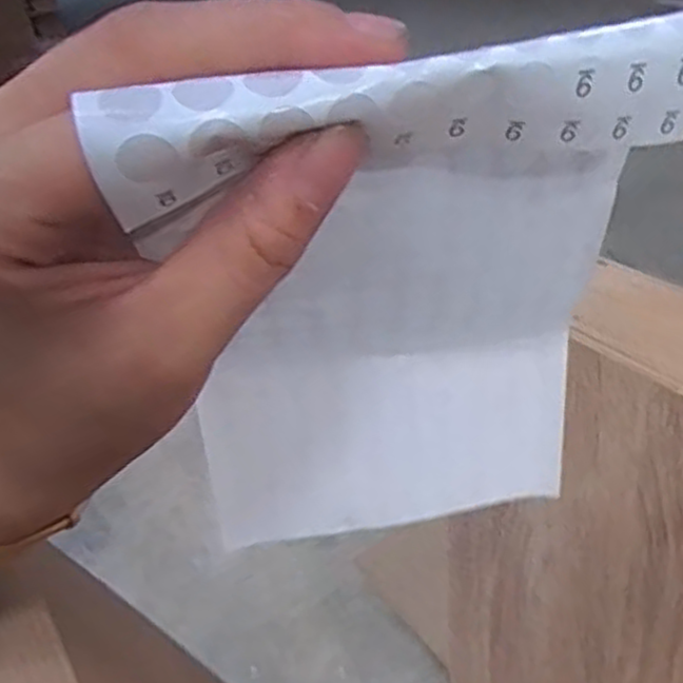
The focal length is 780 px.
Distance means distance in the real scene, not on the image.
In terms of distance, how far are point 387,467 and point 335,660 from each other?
692 millimetres

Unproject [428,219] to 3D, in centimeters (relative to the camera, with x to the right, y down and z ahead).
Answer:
(2.3, -3.2, 19.9)

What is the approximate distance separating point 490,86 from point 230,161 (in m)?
0.051

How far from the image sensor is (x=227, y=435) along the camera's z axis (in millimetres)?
268

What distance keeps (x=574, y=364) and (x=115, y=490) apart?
98.8 centimetres

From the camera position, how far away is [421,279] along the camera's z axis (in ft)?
0.727

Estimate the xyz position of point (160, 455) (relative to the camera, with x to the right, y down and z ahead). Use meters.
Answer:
(-0.259, 0.164, 1.188)

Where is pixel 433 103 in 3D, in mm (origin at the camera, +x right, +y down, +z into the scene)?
(18, -46, 146)

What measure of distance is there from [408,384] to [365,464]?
0.035m

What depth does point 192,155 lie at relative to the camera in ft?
0.454

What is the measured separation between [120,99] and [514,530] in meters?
0.344

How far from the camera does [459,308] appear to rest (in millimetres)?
237

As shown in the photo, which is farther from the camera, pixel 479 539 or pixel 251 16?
pixel 479 539

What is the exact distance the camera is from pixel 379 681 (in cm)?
86.9

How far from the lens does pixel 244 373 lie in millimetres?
255

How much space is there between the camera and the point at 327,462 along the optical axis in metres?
0.278

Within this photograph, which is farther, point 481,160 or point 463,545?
point 463,545

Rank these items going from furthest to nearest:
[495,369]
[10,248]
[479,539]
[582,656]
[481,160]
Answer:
1. [479,539]
2. [582,656]
3. [495,369]
4. [481,160]
5. [10,248]

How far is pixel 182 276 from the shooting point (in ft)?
0.487

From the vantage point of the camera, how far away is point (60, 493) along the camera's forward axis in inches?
7.55

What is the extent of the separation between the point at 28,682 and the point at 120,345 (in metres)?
0.157

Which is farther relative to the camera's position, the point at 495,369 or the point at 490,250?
the point at 495,369

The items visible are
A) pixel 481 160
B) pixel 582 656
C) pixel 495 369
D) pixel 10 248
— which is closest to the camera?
pixel 10 248
